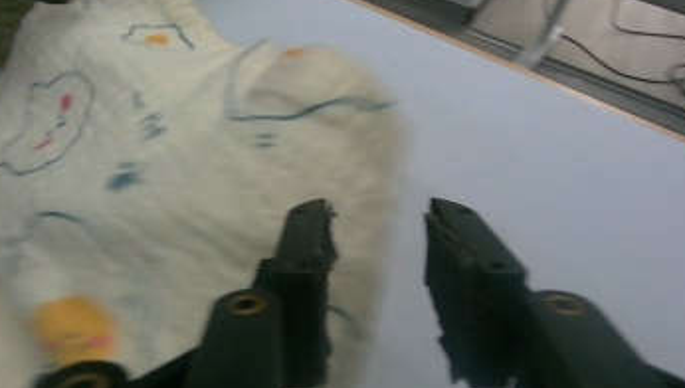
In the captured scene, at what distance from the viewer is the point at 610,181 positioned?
301 millimetres

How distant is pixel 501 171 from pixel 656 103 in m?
1.527

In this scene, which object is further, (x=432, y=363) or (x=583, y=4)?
(x=583, y=4)

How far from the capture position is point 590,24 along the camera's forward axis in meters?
1.740

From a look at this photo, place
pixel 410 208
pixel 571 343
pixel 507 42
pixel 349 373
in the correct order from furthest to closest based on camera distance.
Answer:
pixel 507 42, pixel 410 208, pixel 349 373, pixel 571 343

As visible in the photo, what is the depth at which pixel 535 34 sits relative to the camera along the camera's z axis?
5.425ft

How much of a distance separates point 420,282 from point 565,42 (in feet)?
5.729

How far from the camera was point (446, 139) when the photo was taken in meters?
0.315

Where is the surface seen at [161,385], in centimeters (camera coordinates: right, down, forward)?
(-2.6, 2.7, 6.0)

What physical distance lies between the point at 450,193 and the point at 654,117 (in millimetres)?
1501

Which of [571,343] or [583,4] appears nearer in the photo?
[571,343]

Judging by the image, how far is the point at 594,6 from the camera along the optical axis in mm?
1830

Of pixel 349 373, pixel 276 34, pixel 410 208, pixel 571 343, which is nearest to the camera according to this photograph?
pixel 571 343

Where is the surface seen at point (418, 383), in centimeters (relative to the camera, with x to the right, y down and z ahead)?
(3.7, 9.1, 20.3)

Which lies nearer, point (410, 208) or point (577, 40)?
point (410, 208)

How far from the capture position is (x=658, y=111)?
4.708ft

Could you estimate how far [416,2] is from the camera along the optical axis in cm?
170.4

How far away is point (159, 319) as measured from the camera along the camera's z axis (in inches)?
8.21

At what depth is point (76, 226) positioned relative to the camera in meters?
0.225

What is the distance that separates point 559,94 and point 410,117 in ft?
0.444

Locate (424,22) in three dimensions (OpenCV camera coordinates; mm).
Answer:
(311, -647, 1650)

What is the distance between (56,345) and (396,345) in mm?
162
